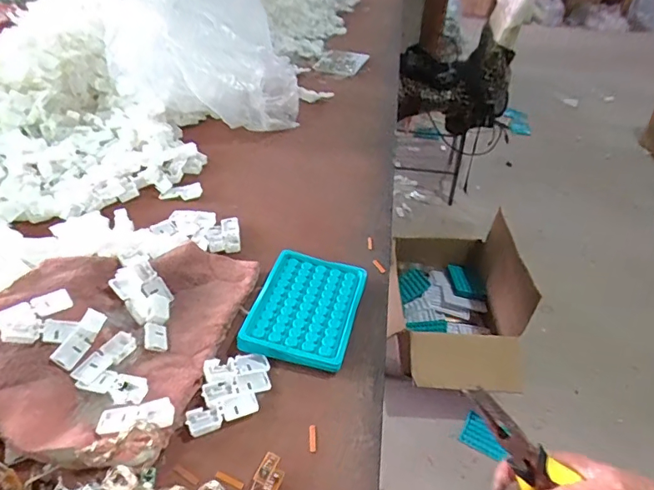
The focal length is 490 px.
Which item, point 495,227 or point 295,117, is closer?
point 295,117

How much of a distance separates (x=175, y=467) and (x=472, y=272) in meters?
1.222

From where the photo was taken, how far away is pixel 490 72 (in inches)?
60.68

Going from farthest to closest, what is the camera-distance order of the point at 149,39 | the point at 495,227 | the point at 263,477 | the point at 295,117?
1. the point at 495,227
2. the point at 295,117
3. the point at 149,39
4. the point at 263,477

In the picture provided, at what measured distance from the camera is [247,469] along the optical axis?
0.367 m

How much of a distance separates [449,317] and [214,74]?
3.229 ft

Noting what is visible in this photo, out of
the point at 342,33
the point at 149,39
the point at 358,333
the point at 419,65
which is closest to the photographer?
the point at 358,333

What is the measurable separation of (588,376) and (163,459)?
4.263 feet

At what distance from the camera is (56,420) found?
0.368 meters

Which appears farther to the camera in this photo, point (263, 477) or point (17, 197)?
point (17, 197)

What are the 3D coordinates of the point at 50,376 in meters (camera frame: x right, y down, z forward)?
(-0.222, 0.105, 0.389)

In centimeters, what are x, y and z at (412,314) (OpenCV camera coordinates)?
(24.2, 19.7, 137.5)

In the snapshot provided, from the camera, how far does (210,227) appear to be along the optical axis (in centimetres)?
58.9

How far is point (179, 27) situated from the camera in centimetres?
66.9

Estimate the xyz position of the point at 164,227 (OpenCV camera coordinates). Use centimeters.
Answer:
(-19.4, -2.1, 57.9)

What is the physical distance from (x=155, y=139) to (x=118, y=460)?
0.484 meters

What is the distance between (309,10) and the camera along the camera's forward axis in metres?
1.234

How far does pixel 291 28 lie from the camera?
1140mm

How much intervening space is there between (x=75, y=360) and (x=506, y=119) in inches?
90.16

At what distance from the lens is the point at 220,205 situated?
0.633 meters

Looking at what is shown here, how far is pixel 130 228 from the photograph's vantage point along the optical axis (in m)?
0.560

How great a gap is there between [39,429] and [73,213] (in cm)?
31.1
